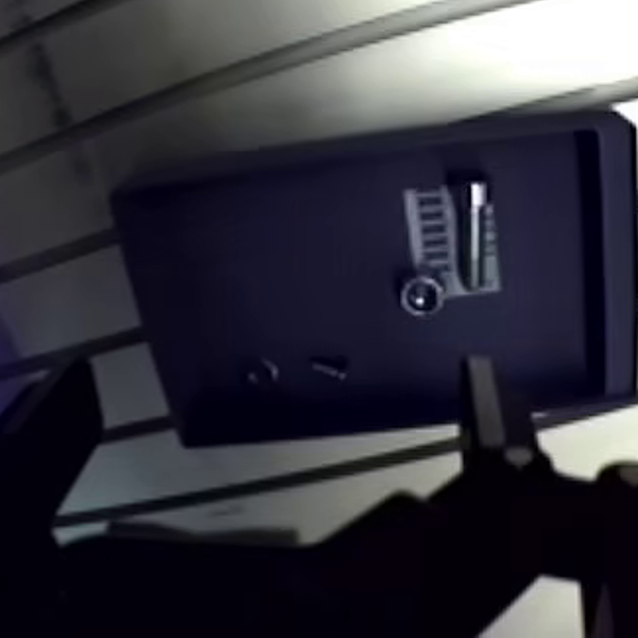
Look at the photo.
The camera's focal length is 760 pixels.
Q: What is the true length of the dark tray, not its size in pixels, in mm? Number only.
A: 208
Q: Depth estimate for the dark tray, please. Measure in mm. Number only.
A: 318
